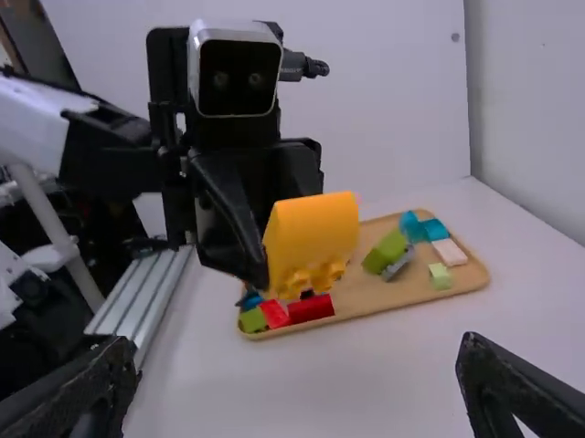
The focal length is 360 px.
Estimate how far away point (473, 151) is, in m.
0.838
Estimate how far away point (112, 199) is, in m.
0.273
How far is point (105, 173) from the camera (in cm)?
26.4
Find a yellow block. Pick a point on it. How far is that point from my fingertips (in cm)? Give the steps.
Where the fingertips would meet: at (296, 354), depth ≈ 9.5 cm
Yellow block: at (312, 230), depth ≈ 13.4 cm
Forward = object depth − fingertip depth = 13.4 − 9.5 = 3.9 cm
Right of the fingertips ≈ 0.6 cm
Down from the fingertips ≈ -3.2 cm
Total distance = √(forward² + right² + down²) = √(3.9² + 0.6² + (-3.2)²) = 5.1 cm
